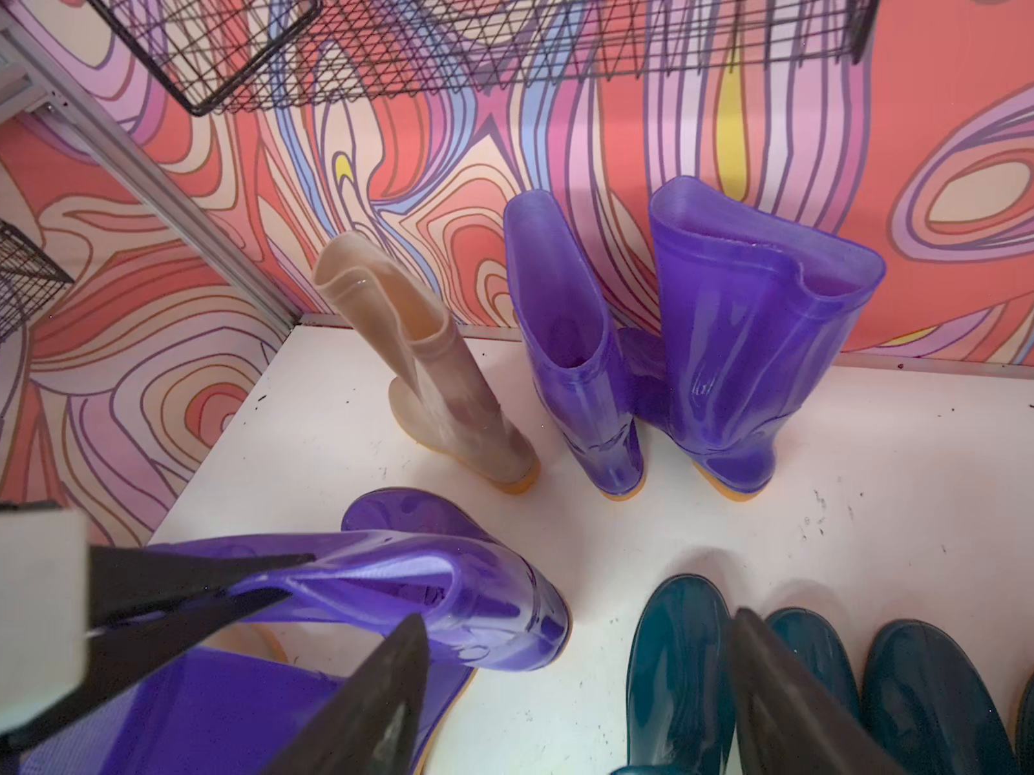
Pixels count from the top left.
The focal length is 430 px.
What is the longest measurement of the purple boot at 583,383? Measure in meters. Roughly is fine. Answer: 0.28 meters
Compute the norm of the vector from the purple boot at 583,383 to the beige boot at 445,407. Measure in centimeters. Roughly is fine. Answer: 16 centimeters
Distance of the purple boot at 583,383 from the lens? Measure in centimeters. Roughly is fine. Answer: 25 centimeters
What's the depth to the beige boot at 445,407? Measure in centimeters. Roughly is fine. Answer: 36 centimeters
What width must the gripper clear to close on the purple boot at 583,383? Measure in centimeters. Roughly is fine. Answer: 5 centimeters
